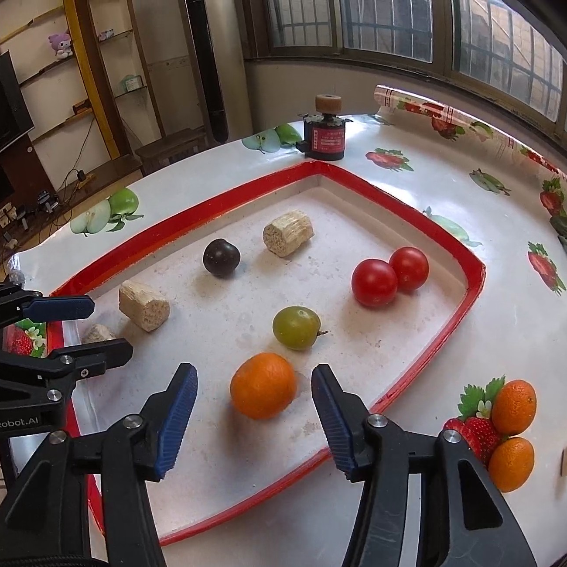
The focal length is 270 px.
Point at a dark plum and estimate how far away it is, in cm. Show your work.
Location: (222, 257)
Edges: (205, 248), (235, 268)
Apparent span = sqrt((235 - 205)^2 + (268 - 248)^2) = 36 px
Real span: about 2.7 cm
Depth = focal length * real span / apparent span = 270 * 2.7 / 36 = 20.2 cm
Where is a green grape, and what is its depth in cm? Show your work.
Location: (296, 327)
Edges: (278, 312), (315, 341)
Apparent span = sqrt((315 - 278)^2 + (341 - 312)^2) = 47 px
Real span: about 2.7 cm
Depth = focal length * real span / apparent span = 270 * 2.7 / 47 = 15.5 cm
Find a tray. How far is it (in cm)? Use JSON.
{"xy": [473, 279], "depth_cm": 15.4}
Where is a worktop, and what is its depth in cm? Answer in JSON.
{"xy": [435, 187], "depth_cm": 26.4}
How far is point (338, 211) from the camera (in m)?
0.239
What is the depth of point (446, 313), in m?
0.160
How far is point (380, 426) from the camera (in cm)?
7.0
